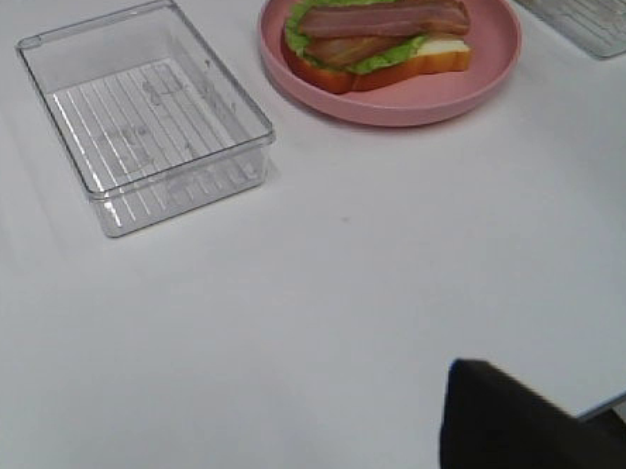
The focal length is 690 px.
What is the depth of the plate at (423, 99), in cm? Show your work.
Physical span ≈ 20.4 cm
Edges: (260, 42), (520, 42)
Span in pixels = 520 − 260 = 260 px
Depth = focal length × physical span / span in pixels = 690 × 20.4 / 260 = 54.1 cm
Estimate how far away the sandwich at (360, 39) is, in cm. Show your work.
Physical span ≈ 14.7 cm
Edges: (282, 43), (463, 35)
Span in pixels = √((463 − 282)² + (43 − 35)²) = 181 px
Depth = focal length × physical span / span in pixels = 690 × 14.7 / 181 = 56.0 cm
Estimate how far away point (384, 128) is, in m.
0.533
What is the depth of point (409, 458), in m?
0.365
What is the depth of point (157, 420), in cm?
38.3
